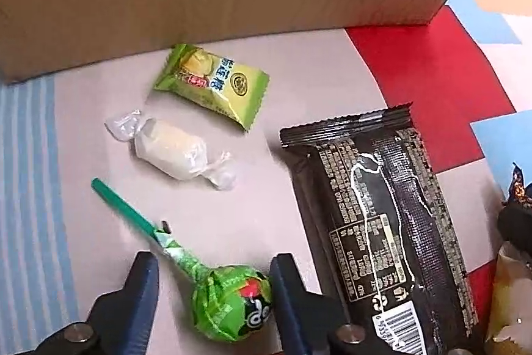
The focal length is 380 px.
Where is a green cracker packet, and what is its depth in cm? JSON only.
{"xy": [223, 85], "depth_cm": 14.1}
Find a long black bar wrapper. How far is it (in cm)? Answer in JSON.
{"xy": [362, 170], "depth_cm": 12.8}
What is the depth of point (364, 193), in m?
0.124
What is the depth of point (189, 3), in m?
0.136
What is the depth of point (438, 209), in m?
0.123
